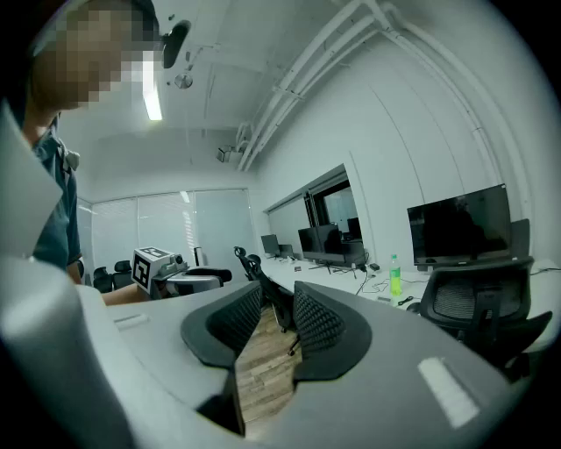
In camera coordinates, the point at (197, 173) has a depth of 247.3 cm.
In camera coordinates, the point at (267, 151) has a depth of 254.4 cm.
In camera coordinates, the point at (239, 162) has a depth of 270.4 cm.
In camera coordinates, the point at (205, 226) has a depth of 240.5 cm.
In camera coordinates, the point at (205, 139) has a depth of 260.7 cm.
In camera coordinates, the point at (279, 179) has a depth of 226.8 cm.
